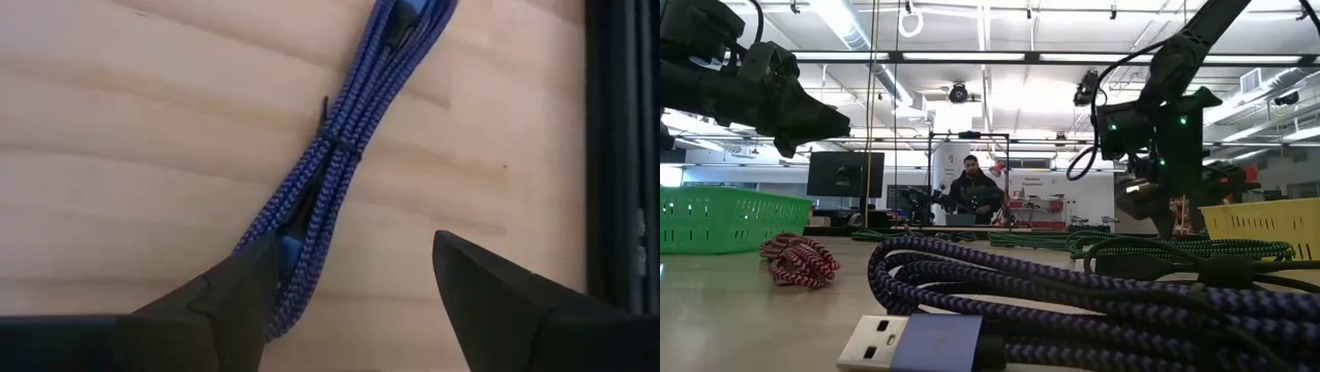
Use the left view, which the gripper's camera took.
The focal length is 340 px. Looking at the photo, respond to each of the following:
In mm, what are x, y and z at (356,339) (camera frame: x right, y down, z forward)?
(11, 58, 129)

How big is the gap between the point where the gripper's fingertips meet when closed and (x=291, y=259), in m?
0.025

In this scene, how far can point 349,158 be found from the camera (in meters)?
0.127

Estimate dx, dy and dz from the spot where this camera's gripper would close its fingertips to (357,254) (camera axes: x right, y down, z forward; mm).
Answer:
(2, 8, 24)

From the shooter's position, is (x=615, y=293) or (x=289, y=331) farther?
(x=615, y=293)

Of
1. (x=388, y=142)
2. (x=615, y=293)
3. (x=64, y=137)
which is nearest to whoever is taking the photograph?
(x=64, y=137)

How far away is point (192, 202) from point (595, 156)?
20.7 cm

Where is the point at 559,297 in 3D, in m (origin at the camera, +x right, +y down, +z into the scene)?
(0.045, 0.021, 0.065)

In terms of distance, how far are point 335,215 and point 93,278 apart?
0.261 feet

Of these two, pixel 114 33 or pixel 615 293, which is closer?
pixel 114 33

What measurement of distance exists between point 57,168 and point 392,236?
119mm

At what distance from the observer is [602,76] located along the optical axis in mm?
188

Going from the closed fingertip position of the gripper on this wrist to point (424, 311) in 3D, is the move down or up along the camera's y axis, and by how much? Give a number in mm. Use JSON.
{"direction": "down", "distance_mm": 33}

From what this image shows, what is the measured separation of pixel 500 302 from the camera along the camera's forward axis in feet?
0.239

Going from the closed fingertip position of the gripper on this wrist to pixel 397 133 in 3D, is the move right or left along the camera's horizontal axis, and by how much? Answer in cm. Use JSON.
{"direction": "right", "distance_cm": 2.0}

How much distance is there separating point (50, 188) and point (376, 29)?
127 mm

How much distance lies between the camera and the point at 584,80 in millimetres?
193

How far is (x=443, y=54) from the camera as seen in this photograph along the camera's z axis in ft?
0.522

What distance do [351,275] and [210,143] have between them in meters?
0.072

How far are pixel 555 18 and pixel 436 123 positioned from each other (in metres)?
0.111

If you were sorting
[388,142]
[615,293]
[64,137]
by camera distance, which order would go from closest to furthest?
[64,137]
[388,142]
[615,293]

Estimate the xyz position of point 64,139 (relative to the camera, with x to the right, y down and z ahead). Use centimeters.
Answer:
(-8.2, -1.5, 10.4)

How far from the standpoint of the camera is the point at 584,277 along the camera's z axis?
175 millimetres

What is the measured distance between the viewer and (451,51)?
0.161m

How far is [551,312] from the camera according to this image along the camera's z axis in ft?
0.198

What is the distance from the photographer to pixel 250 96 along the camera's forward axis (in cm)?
12.5

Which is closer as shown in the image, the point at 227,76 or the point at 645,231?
the point at 227,76
